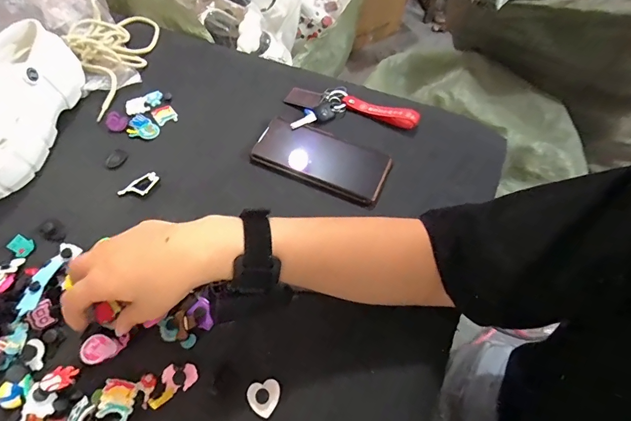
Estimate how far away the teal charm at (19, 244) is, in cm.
40.8
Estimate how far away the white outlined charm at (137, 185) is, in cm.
44.4
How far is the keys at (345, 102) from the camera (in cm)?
49.1
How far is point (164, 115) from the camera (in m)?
0.51
